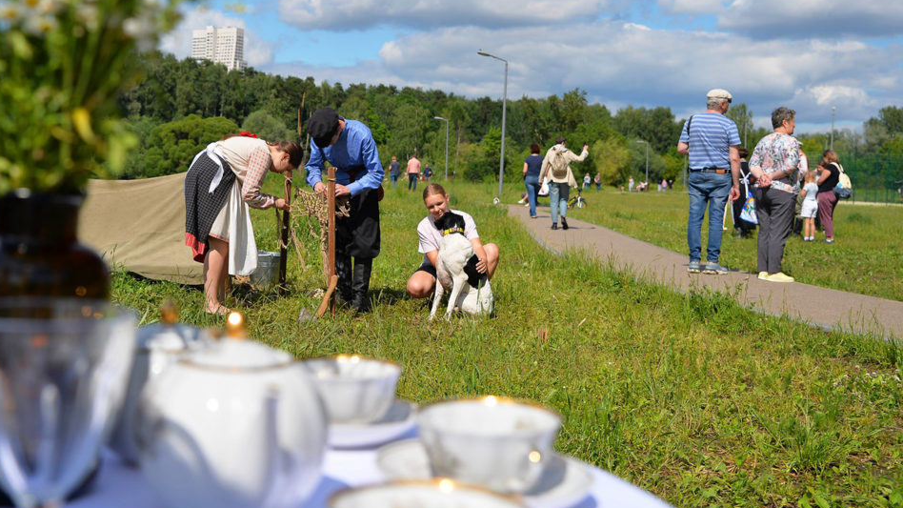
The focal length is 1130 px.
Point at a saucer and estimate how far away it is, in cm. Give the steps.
Position in the image: (537, 496)
Endpoints: (377, 457), (588, 491)
Size in pixels = √((588 − 377)² + (491 − 457)²) = 214 px
True size ≈ 15.2 cm
Distance = focal length × true size ÷ size in pixels = 1130 × 15.2 ÷ 214 = 80.3 cm
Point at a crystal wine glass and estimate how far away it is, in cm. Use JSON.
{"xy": [41, 407], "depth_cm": 62.7}
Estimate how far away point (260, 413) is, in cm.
69.9
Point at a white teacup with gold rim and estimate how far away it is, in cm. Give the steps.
Position in the image: (488, 441)
Endpoints: (419, 436), (552, 445)
Size in pixels = √((552 − 419)² + (445 − 436)²) = 133 px
True size ≈ 9.0 cm
Distance = focal length × true size ÷ size in pixels = 1130 × 9.0 ÷ 133 = 76.5 cm
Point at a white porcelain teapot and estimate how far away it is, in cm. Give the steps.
Position in the image: (232, 434)
Endpoints: (156, 498), (308, 373)
Size in pixels = √((308 − 156)² + (498 − 373)²) = 197 px
True size ≈ 12.3 cm
Distance = focal length × true size ÷ size in pixels = 1130 × 12.3 ÷ 197 = 70.6 cm
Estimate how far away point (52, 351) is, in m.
0.625
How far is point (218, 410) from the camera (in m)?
0.699
